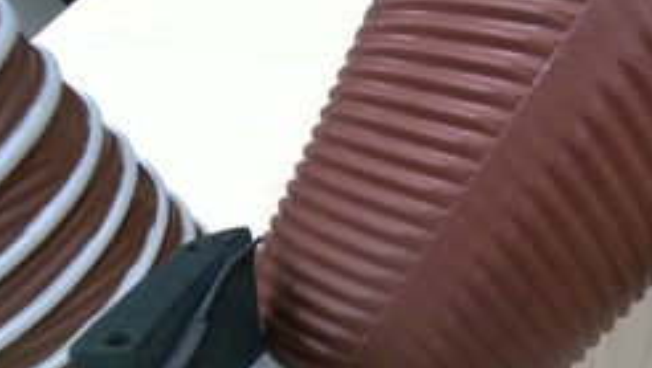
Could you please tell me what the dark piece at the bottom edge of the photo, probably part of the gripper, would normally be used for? Gripping and holding objects
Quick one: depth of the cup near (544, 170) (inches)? 3
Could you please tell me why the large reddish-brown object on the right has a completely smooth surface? Its surface is not completely smooth, as it is covered in ridges with a plain seam running along it.
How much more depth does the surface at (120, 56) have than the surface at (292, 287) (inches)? 15
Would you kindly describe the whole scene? A large reddish-brown ridged object fills much of the right side, and a brown object with pale rings is on the left. A dark green-black piece, probably part of the gripper, sits between them at the bottom. Behind them is a very bright, pale surface.
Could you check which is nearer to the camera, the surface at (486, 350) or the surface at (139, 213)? surface at (486, 350)
